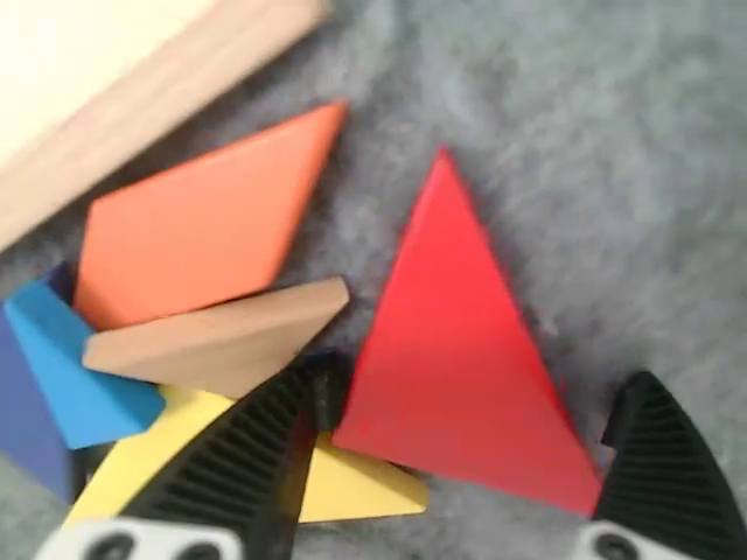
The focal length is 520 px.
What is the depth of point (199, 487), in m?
0.082
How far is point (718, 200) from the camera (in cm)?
9.6
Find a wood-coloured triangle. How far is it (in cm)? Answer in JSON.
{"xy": [216, 338], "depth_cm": 10.0}
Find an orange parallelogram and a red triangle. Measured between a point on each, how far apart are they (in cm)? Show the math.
Orange parallelogram: pixel (199, 228), depth ≈ 9.2 cm
Red triangle: pixel (455, 338), depth ≈ 10.2 cm
Offset across the image ≈ 5.1 cm
Depth offset = 10.2 − 9.2 = 1.0 cm
Distance = √(offset across the image² + depth offset²) = √(5.1² + 1.0²) = 5.2 cm
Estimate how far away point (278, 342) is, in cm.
10.4
